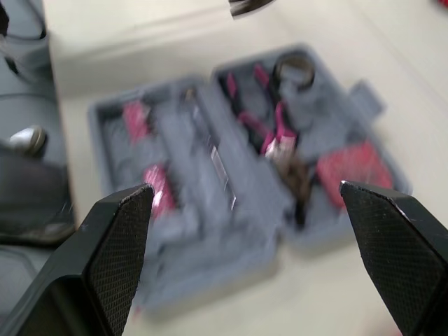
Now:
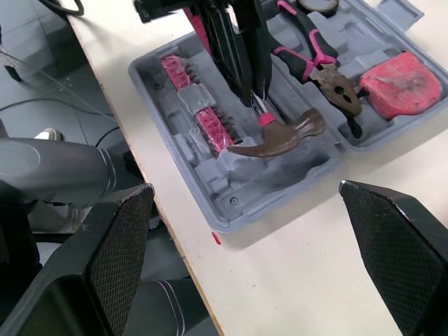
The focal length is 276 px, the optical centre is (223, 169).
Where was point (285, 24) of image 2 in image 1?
[256, 88]
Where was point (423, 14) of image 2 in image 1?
[386, 107]
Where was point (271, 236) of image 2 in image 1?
[191, 316]
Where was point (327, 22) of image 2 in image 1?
[298, 95]
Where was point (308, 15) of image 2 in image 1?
[281, 84]
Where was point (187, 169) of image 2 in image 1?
hidden
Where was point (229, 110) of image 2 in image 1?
[179, 171]
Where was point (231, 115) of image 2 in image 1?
[179, 177]
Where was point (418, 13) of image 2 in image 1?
[382, 106]
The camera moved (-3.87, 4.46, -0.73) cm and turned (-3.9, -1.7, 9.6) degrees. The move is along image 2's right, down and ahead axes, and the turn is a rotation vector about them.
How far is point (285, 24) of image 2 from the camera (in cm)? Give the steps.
Same point in image 1: (256, 88)
Lens distortion: small
Without the rotation = (256, 88) rotated by (3.9, 1.7, -9.6) degrees = (249, 62)
Parallax in y = 62 − 24 = 38 px
Pixels from centre = 62 − 169 = -107 px
Depth = (focal length × move down − pixels from centre × move ahead) / parallax = (276 × 4.46 − (-107) × (-0.73)) / 38 = (1230.96 − 78.11) / 38 = 1152.85 / 38 = 30.3 cm
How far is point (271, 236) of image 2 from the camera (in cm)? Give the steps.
Same point in image 1: (191, 316)
Lens distortion: small
Without the rotation = (191, 316) rotated by (3.9, 1.7, -9.6) degrees = (223, 295)
Parallax in y = 295 − 236 = 59 px
Pixels from centre = 295 − 169 = 126 px
Depth = (focal length × move down − pixels from centre × move ahead) / parallax = (276 × 4.46 − 126 × (-0.73)) / 59 = (1230.96 − (-91.98)) / 59 = 1322.94 / 59 = 22.4 cm
